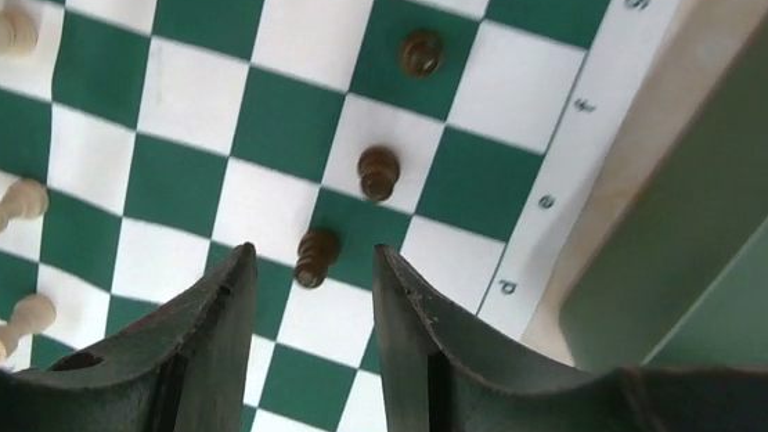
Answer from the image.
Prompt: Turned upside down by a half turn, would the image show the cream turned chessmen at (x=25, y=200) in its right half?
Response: yes

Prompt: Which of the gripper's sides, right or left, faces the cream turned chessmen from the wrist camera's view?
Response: left

